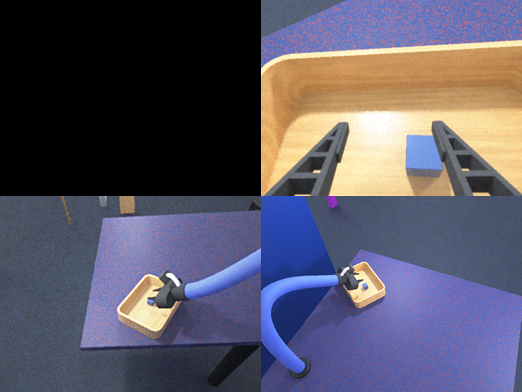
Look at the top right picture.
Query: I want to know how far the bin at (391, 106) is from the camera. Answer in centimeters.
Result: 20.5 cm
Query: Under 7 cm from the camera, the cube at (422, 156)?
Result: no
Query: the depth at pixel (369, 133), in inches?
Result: 7.5 in
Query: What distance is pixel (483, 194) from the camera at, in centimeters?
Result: 15.3 cm
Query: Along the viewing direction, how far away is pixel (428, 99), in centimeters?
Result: 20.5 cm
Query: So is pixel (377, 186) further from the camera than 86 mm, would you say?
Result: yes
